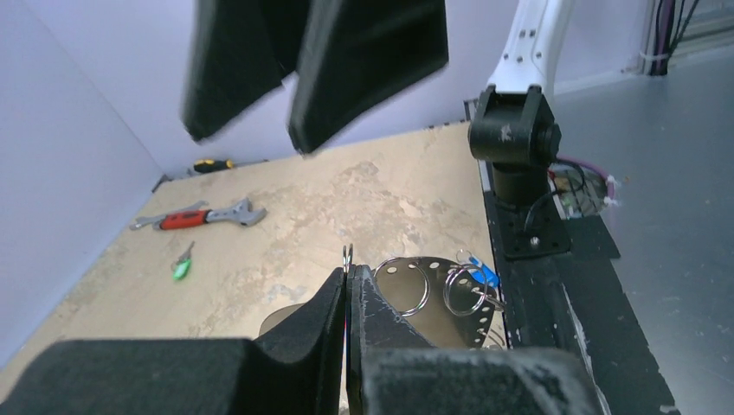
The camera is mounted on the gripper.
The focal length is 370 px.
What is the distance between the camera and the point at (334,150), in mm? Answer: 736
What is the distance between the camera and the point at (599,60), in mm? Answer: 625
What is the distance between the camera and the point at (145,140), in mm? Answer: 859
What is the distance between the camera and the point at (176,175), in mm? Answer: 920
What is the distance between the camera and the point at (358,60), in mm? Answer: 125
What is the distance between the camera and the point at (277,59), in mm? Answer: 165
